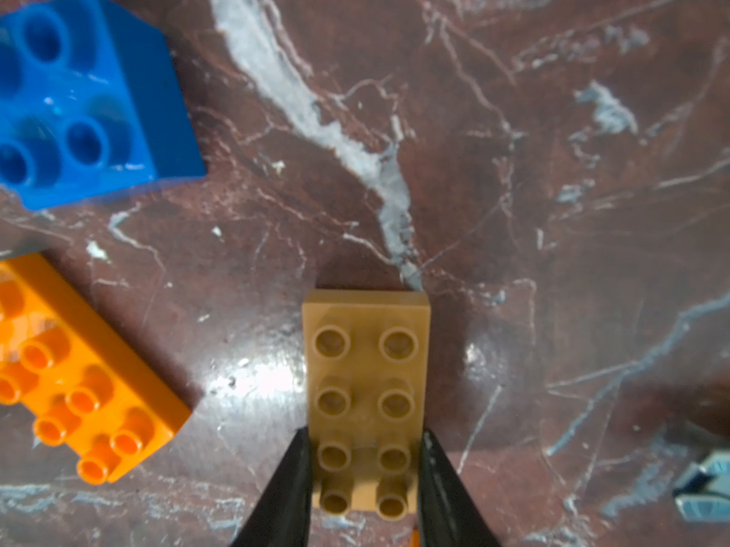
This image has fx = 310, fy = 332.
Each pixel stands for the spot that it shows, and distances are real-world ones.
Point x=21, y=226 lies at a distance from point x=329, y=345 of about 0.094 metres.
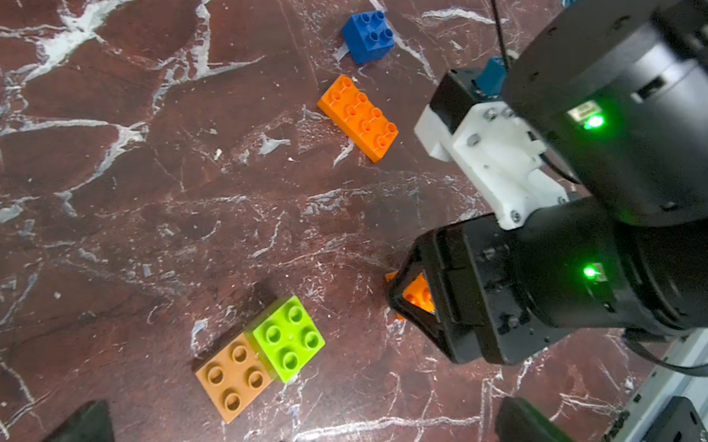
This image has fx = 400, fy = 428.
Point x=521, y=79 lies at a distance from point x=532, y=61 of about 0.009 metres.
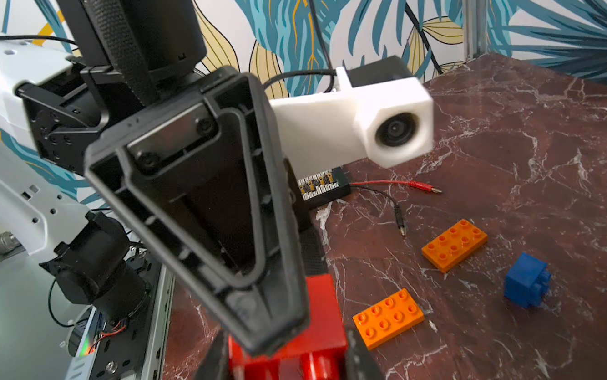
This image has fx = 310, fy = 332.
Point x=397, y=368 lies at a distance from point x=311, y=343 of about 0.262 metres.
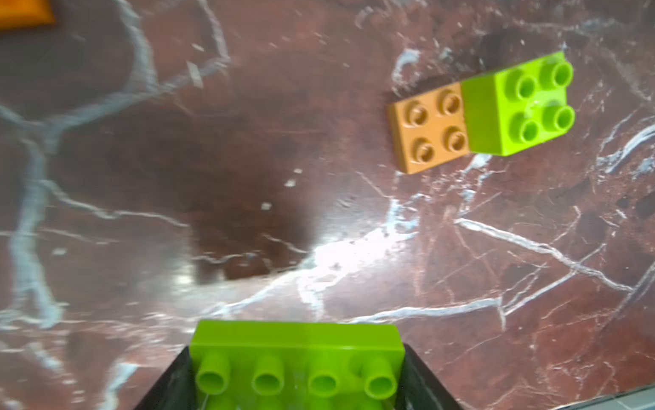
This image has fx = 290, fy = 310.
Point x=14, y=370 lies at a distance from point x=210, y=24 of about 0.169 metres.
